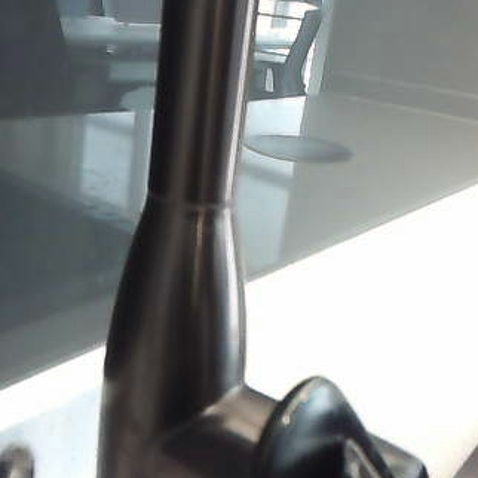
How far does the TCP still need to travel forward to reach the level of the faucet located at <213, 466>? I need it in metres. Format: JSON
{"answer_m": 0.048}
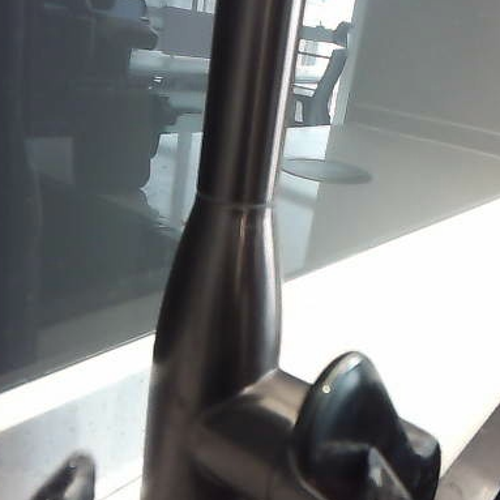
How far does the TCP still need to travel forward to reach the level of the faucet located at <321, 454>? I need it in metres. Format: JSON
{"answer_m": 0.026}
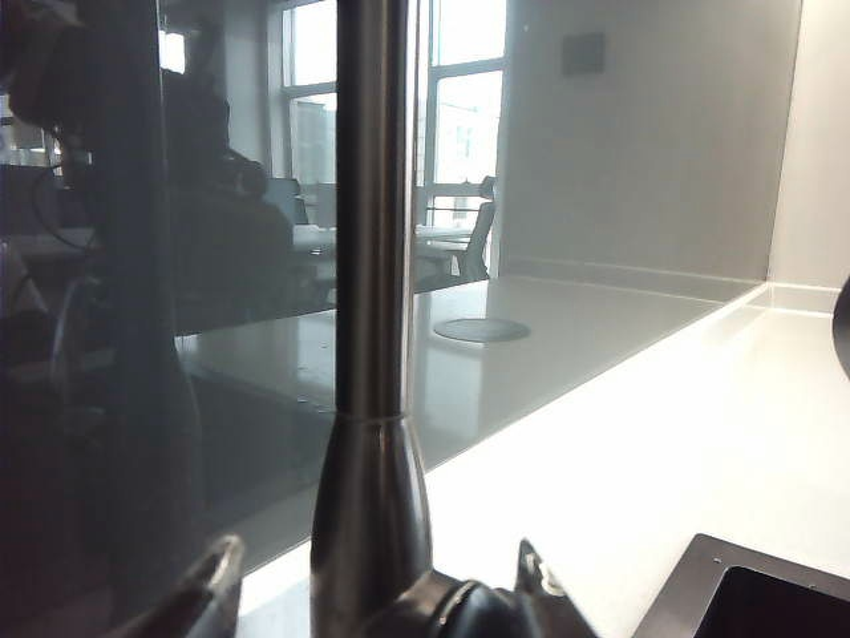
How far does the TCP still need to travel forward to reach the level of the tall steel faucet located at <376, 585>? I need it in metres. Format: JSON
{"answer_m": 0.055}
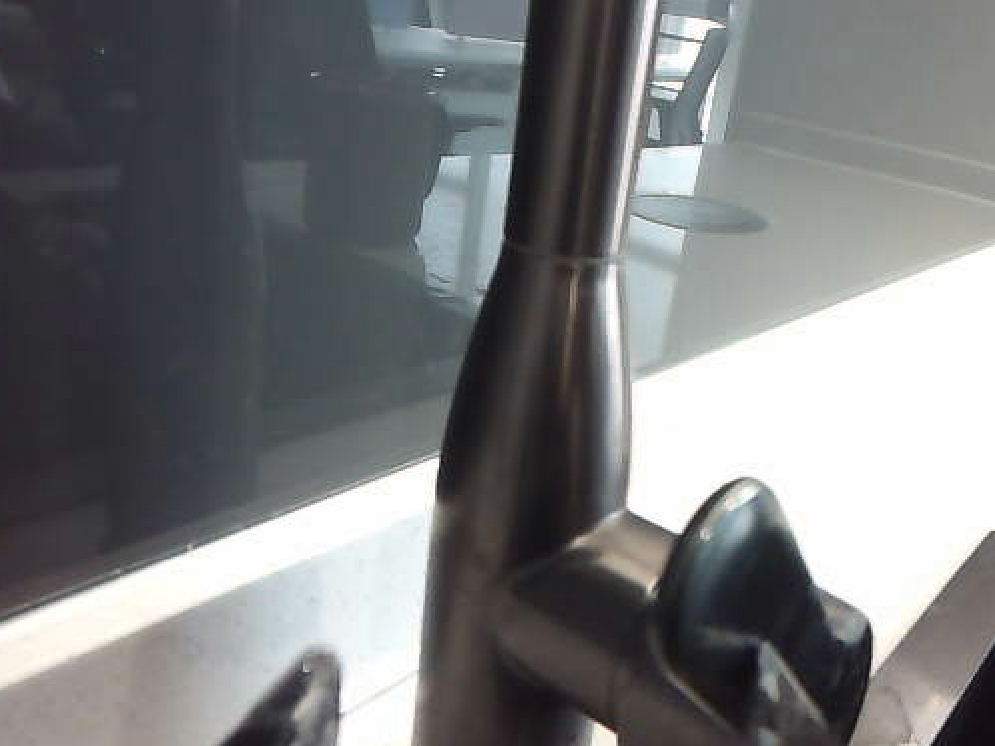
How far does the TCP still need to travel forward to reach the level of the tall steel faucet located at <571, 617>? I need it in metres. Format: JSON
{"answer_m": 0.053}
